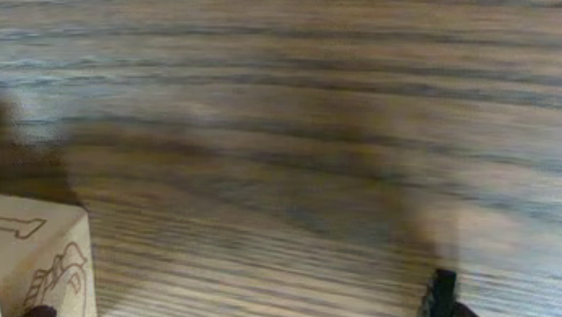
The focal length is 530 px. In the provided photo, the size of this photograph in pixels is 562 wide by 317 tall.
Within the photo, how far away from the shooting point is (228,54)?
0.090 meters

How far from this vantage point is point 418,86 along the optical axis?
8.8 centimetres

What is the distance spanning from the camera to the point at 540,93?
8.5 centimetres

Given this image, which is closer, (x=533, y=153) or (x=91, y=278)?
(x=533, y=153)

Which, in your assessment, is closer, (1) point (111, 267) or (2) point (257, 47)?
(2) point (257, 47)

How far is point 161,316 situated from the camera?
0.114 metres

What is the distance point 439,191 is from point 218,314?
0.051m

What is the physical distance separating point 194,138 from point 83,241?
0.109 ft

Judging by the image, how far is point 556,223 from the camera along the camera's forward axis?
9.2 centimetres

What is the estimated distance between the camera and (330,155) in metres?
0.094

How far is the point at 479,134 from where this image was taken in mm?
89

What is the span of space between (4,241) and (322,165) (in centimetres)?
6.0

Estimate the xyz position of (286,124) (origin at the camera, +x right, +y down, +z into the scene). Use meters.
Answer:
(0.001, -0.006, 0.093)

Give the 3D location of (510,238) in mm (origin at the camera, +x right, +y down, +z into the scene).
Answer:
(38, 13, 95)

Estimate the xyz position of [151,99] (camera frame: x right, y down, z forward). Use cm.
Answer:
(-2.4, -1.1, 9.5)

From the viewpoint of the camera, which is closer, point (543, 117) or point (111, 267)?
point (543, 117)

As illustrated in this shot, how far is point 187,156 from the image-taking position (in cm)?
9.8

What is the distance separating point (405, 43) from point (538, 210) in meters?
0.036

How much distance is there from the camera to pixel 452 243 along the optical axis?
0.097 m

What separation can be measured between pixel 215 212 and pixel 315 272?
2.2 cm

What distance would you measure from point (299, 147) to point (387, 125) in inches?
0.60
